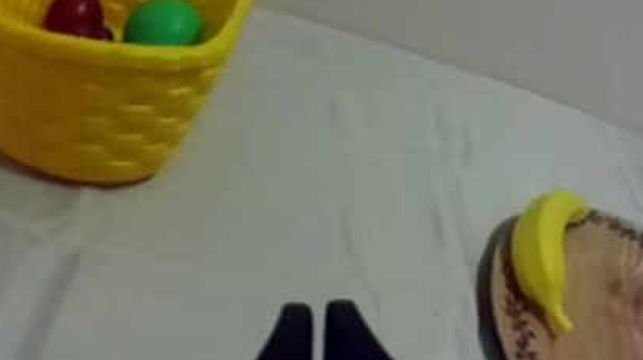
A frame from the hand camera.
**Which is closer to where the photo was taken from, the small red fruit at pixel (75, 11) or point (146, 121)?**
point (146, 121)

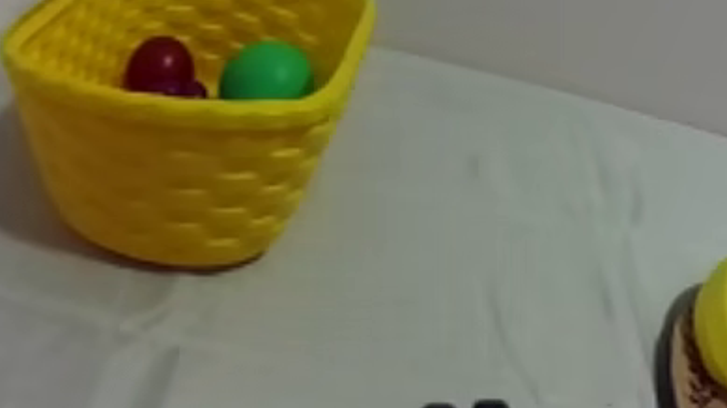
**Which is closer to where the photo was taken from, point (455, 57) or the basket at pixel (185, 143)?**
basket at pixel (185, 143)

